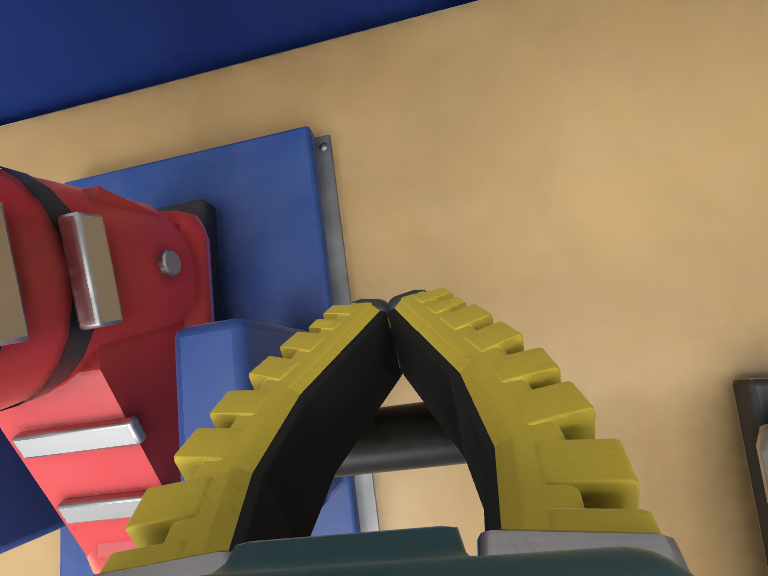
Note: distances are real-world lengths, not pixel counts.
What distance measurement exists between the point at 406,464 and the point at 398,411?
17mm

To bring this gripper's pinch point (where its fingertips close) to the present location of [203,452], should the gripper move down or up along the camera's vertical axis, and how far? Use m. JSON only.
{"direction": "down", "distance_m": 0.017}

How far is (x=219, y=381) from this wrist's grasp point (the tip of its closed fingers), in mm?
110

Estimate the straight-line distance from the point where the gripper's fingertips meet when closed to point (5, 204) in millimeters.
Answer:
177

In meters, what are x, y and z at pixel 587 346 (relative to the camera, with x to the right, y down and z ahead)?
(0.159, 0.046, 0.326)

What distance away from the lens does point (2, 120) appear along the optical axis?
0.490m

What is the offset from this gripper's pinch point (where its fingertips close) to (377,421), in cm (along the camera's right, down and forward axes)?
(-0.6, 3.0, 0.4)

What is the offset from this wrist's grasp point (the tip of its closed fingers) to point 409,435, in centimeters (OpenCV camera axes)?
(0.4, 3.3, -0.2)

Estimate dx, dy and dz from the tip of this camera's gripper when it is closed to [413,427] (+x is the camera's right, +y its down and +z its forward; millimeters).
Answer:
(6, 30, -1)

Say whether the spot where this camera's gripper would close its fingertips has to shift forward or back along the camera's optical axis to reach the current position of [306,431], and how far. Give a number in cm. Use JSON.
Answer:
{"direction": "back", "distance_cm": 4.4}

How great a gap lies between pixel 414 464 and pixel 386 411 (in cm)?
1.9

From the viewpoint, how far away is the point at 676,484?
0.986 ft

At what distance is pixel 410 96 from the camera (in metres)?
0.387

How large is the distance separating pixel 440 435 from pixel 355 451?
29mm

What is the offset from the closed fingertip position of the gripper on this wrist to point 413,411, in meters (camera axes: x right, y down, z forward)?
(0.006, 0.026, 0.004)

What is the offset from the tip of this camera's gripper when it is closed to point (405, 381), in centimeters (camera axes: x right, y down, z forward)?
(1.4, 6.1, 20.6)

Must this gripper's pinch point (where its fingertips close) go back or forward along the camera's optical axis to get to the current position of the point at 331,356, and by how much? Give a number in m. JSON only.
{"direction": "back", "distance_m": 0.029}

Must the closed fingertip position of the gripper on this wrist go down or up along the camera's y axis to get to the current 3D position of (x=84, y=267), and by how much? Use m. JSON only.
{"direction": "up", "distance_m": 0.026}

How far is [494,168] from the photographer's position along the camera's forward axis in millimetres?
362

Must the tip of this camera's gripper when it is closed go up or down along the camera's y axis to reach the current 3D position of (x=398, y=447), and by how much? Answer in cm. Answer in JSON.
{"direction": "down", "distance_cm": 3.7}
